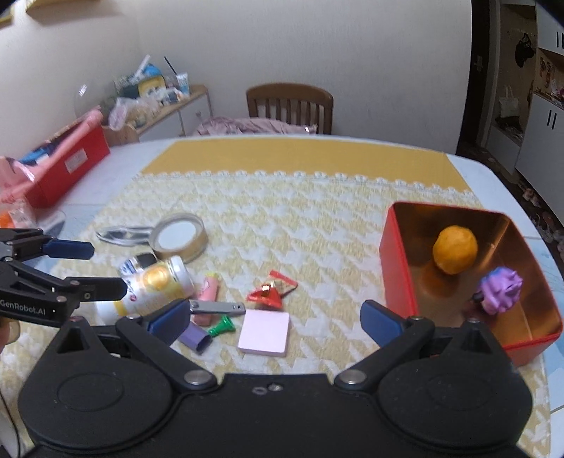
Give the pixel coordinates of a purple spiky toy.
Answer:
(500, 290)

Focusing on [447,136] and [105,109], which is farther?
[447,136]

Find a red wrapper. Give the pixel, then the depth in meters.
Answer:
[269,292], 0.248 meters

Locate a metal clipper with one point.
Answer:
(219, 308)

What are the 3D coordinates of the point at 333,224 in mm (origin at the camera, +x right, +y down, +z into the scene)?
(77, -22, 347)

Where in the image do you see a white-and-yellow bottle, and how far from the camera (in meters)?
(155, 281), 0.240 meters

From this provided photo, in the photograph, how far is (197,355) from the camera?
225mm

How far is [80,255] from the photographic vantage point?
8.45 inches

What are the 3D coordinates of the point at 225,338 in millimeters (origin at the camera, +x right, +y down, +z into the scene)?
(-49, 94, 237)

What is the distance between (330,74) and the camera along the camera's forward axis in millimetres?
1007

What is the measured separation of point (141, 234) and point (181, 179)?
6.23 inches

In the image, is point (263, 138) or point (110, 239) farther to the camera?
point (263, 138)

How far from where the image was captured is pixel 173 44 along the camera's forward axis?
96.8 centimetres

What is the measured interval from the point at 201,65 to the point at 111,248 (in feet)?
3.71

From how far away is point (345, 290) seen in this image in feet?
0.88

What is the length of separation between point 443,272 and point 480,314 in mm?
71

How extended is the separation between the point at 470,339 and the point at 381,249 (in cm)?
23.5

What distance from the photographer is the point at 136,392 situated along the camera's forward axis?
0.149ft

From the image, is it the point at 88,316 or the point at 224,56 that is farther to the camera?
the point at 224,56

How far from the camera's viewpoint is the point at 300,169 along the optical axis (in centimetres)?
46.1

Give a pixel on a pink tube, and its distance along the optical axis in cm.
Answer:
[208,288], 26.6 cm

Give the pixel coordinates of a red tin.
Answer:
[398, 275]

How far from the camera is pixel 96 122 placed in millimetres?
565
